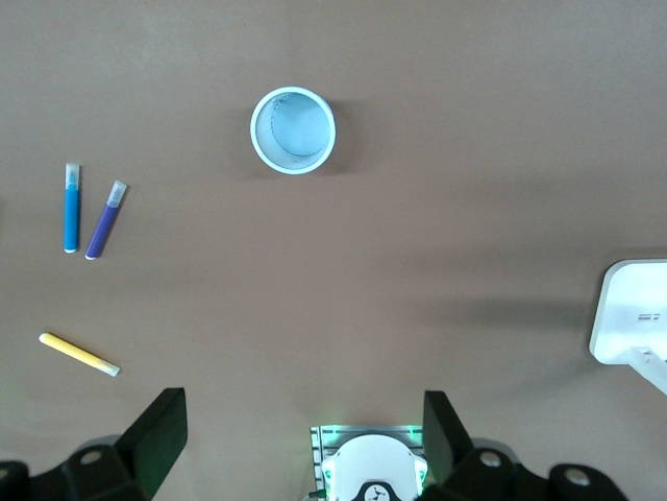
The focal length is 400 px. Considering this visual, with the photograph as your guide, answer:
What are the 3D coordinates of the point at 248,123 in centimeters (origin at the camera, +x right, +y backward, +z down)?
(-11.4, -52.2, -16.6)

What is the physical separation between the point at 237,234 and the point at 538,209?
420mm

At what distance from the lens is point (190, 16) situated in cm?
47.8

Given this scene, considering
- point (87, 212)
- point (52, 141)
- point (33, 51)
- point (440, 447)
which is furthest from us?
point (87, 212)

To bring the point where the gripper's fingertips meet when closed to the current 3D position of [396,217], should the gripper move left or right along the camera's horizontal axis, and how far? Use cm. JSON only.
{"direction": "right", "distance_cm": 9.4}

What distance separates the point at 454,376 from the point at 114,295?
0.56 meters

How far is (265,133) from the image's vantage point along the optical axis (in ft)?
1.57

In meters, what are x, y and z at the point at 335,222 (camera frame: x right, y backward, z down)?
(-0.002, -0.566, -0.041)

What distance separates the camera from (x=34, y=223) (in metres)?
0.59

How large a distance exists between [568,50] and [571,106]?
2.57 inches

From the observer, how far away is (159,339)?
0.65 m

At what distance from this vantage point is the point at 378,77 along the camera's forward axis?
494mm

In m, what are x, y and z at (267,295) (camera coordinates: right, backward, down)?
(-0.105, -0.615, 0.066)

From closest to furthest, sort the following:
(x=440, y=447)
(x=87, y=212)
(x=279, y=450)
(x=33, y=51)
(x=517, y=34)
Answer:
(x=440, y=447), (x=517, y=34), (x=33, y=51), (x=87, y=212), (x=279, y=450)

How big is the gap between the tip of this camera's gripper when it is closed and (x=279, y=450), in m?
0.65

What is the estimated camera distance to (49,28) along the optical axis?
0.49 m

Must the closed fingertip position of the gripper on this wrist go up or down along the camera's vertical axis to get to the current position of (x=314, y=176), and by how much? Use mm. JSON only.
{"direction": "up", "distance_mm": 161}

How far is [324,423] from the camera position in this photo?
0.70 m

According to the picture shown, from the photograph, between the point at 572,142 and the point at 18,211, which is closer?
the point at 572,142

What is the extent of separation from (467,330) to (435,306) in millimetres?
67

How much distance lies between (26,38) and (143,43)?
0.15m

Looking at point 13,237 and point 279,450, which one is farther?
point 279,450

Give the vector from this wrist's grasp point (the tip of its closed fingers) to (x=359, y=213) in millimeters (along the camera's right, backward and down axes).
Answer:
(42, -396, -113)

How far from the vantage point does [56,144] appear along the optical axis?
1.782 ft

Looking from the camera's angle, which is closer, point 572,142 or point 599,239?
point 572,142

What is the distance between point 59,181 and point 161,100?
19.4 centimetres

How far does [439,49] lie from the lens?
0.48 metres
